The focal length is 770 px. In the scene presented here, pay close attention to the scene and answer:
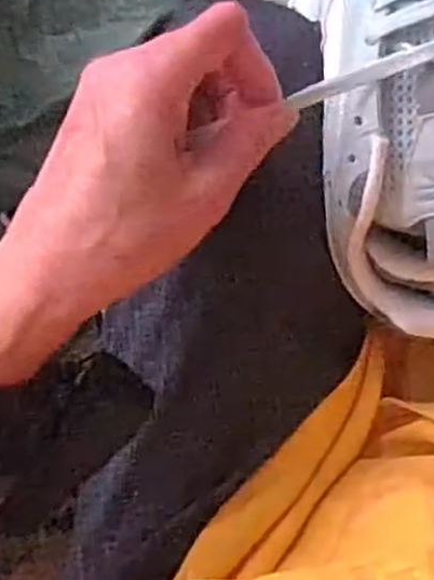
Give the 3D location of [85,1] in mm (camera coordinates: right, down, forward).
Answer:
(-137, -299, 775)

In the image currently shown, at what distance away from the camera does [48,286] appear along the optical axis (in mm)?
258

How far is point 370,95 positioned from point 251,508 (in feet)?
0.609

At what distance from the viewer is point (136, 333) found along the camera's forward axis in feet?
1.216

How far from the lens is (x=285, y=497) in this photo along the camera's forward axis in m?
0.357

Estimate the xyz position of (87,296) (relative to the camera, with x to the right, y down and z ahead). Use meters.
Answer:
(-0.043, 0.001, 0.264)

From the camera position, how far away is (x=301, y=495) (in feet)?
1.176

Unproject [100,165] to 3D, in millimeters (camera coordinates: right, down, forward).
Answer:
(-39, -42, 262)

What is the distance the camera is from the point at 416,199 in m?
0.327

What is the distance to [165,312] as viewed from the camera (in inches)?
14.79

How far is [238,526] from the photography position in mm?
351

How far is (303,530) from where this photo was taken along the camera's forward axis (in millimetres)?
352

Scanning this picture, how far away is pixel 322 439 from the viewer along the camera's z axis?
1.225ft

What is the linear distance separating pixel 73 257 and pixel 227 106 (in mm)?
99
